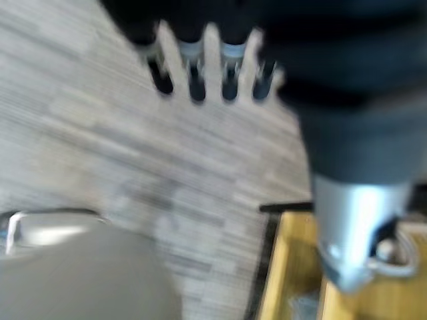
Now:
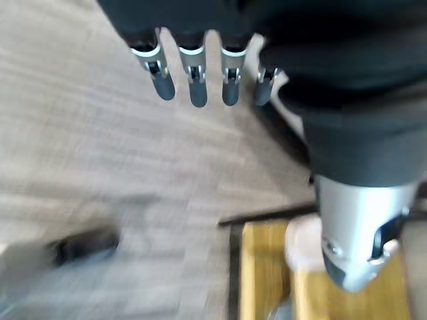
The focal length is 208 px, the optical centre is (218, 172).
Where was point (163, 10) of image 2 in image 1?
on the gripper
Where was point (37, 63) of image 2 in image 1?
hidden
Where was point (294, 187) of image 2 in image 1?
hidden
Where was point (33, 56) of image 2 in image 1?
hidden
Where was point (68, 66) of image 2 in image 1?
hidden
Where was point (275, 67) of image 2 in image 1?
on the gripper
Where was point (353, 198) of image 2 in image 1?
on the gripper
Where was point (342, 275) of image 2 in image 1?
on the gripper
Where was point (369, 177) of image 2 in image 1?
on the gripper
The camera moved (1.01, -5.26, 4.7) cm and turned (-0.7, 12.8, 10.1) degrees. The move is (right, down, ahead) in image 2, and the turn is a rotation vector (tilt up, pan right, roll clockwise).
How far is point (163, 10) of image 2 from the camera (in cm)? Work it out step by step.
In image 1: it moves with the camera, so can't triangulate
Estimated depth: about 6.2 cm
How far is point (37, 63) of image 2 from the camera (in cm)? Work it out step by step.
In image 1: hidden, so can't triangulate
Estimated depth: about 57.3 cm
